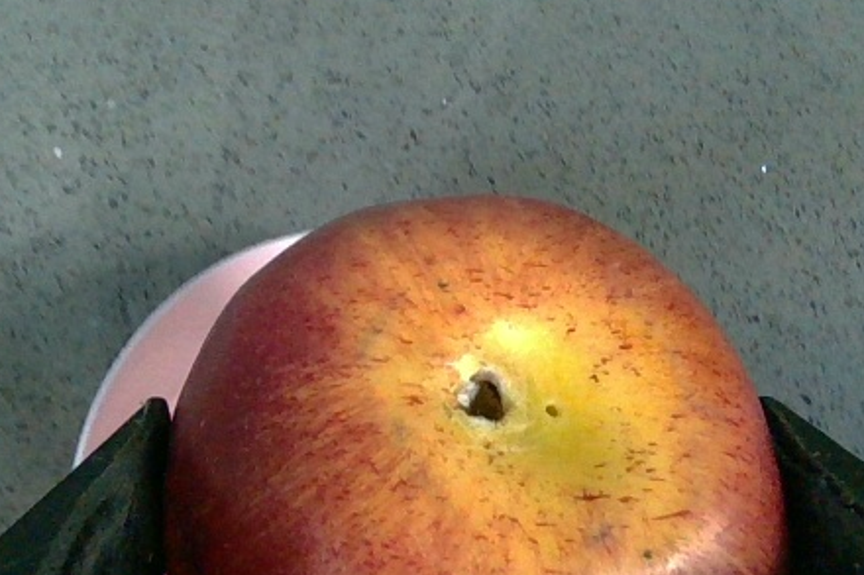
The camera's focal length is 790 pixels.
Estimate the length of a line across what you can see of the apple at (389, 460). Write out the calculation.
True span ≈ 6.6 cm
Edges: (169, 460), (774, 460)
Span in pixels = 774 − 169 = 605 px
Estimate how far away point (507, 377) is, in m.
0.083
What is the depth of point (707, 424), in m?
0.082
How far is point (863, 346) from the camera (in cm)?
26.1
